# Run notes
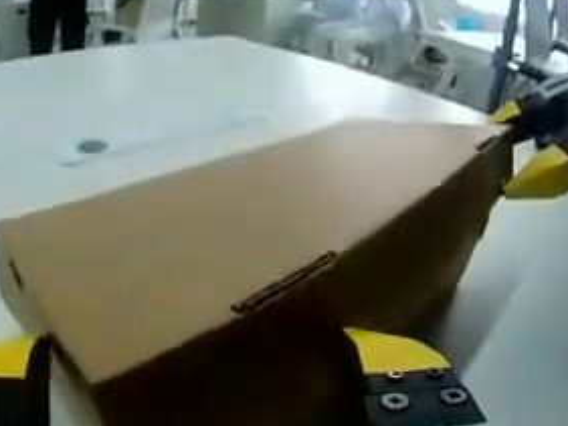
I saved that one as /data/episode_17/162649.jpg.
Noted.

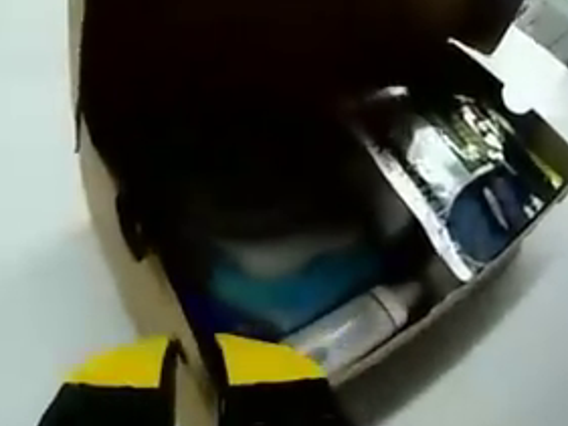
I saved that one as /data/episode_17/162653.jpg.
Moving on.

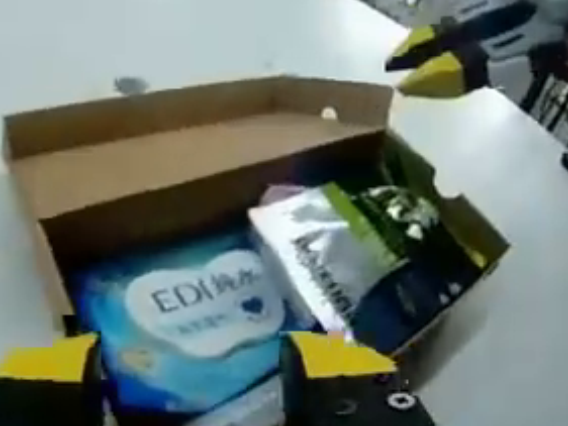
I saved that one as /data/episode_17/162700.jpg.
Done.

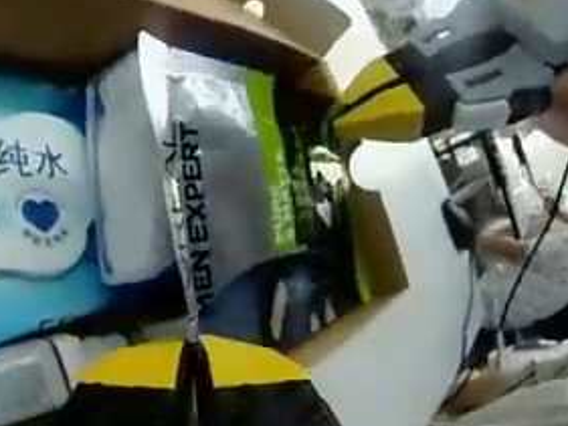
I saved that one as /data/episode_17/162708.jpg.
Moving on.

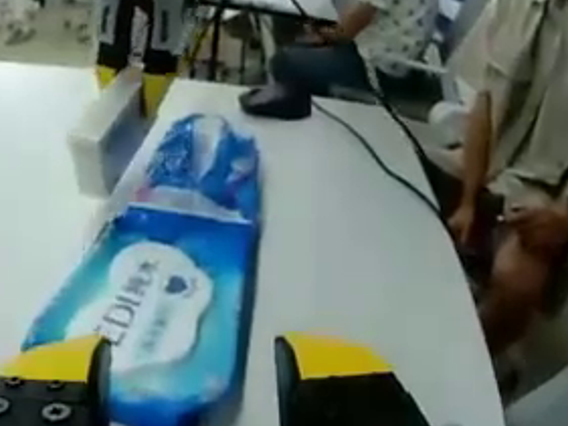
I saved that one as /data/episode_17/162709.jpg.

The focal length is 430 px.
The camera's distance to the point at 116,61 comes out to 33.6 cm.
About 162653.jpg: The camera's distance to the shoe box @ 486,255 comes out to 20.3 cm.
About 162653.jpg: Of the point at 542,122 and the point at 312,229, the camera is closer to the point at 312,229.
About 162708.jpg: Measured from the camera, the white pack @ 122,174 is 15.5 cm away.
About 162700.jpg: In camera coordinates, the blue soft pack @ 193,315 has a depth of 25.4 cm.
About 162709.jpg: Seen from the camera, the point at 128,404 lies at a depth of 18.8 cm.
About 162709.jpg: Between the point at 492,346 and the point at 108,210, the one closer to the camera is the point at 108,210.
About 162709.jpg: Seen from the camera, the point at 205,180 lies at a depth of 33.3 cm.
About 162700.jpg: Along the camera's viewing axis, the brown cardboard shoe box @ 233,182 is 28.4 cm out.
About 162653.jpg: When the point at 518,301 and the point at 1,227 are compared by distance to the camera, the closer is the point at 1,227.
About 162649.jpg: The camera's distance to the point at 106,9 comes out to 445.3 cm.
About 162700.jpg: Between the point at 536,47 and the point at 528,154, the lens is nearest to the point at 536,47.
